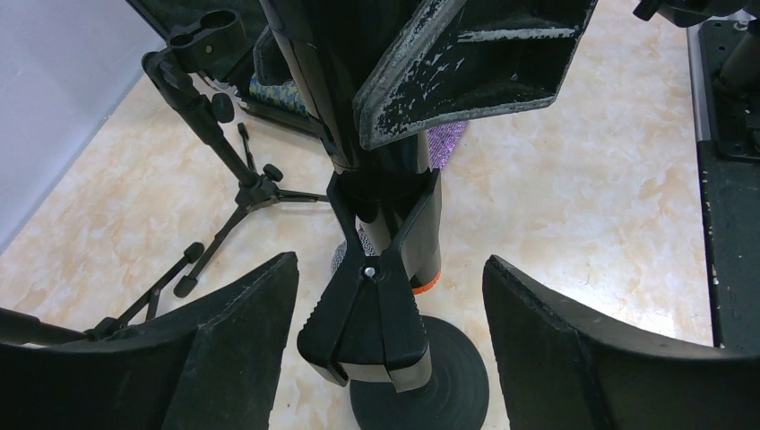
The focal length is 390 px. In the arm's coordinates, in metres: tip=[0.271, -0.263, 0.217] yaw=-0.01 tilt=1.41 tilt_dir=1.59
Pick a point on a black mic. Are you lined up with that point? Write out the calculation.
Black mic: at (385, 175)
Going straight down, the gripper lands at: (386, 265)
Offset right in the image ≈ 0.006 m
Offset up in the image ≈ 0.018 m
Image right, in the arm's axes = (cos(yaw), sin(yaw)) = (cos(-0.01), sin(-0.01)) = (1.000, -0.010)
Image up, in the arm's axes = (-sin(yaw), cos(yaw)) = (0.010, 1.000)
Move = offset right · image right + offset up · image up = 0.006 · (1.000, -0.010) + 0.018 · (0.010, 1.000) = (0.006, 0.018) m
New position = tip + move = (0.271, -0.263) + (0.006, 0.018) = (0.277, -0.245) m
Distance to move = √(0.006² + 0.018²) = 0.019 m
Lined up (within 0.02 m)? 0.019 < 0.02, so yes
